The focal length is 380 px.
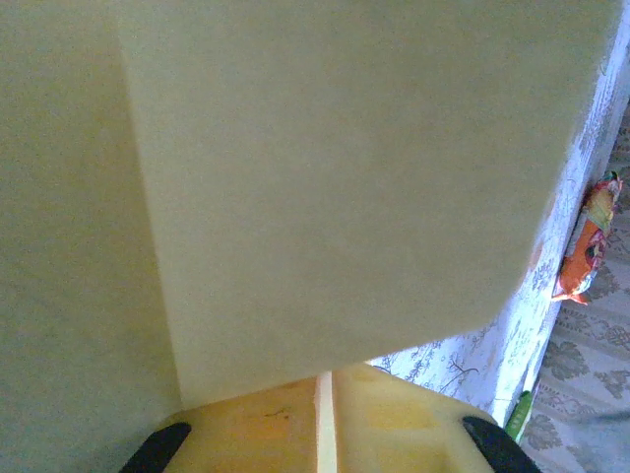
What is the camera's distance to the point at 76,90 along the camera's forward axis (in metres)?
0.043

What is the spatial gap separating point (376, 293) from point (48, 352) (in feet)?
0.259

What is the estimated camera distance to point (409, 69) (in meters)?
0.094

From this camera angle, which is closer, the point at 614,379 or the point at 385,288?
the point at 385,288

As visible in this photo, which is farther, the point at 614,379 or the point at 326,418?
the point at 614,379

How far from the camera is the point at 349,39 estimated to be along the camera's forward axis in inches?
3.03

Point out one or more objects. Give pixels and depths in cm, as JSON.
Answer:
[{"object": "paper", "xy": [344, 177], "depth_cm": 8.6}]

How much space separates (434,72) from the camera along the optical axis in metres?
0.103

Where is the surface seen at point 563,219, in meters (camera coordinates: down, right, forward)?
(-0.016, 0.224, 0.347)

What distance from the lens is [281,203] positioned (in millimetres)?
75

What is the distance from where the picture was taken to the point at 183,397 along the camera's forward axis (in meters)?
0.069

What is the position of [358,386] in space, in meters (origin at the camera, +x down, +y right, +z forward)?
(0.029, 0.008, 0.075)

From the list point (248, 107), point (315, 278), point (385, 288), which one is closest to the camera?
point (248, 107)

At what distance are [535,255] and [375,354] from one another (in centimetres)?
22.6

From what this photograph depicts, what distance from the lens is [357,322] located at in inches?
4.17

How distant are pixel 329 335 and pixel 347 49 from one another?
6.6cm

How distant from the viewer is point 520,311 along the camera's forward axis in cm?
30.9

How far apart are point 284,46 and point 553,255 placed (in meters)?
0.378
